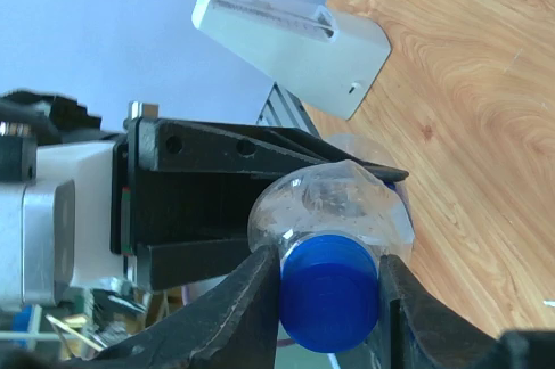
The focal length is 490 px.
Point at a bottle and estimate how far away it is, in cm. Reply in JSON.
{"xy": [328, 214], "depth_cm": 17.2}
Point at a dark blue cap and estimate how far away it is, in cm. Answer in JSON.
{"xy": [328, 271], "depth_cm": 12.9}
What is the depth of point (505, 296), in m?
0.361
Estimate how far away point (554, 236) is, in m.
0.336
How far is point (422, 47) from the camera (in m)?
0.498
